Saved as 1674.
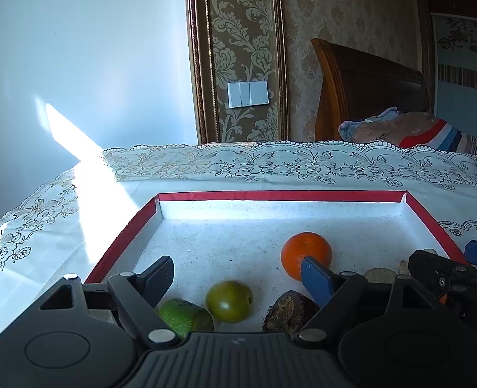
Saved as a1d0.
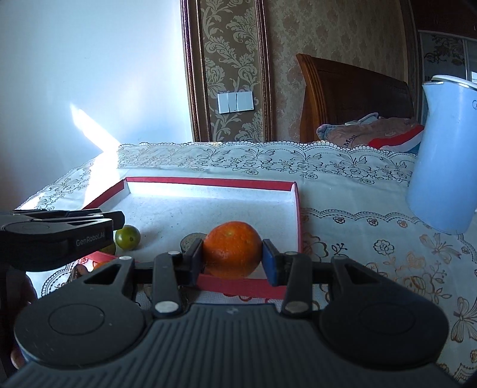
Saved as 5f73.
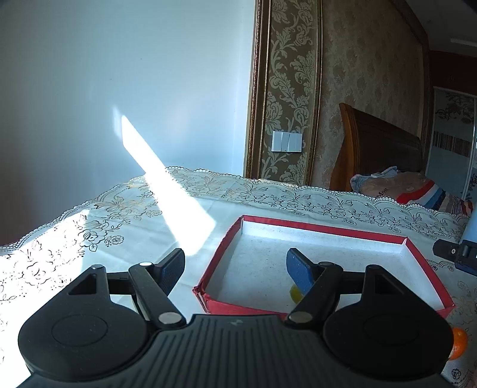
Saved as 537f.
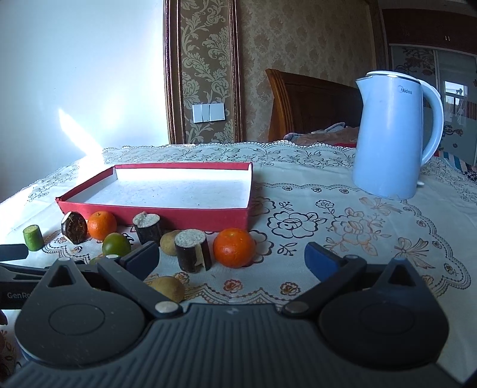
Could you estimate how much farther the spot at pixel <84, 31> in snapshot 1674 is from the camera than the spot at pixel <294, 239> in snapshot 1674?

The gap is 35.7 cm.

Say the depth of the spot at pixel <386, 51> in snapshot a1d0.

It's roughly 141.2 cm from the lens.

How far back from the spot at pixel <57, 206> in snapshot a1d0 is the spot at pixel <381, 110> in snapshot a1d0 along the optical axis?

Around 101.7 cm deeper.

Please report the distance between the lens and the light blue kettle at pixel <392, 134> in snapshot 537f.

Maybe 30.8 cm.

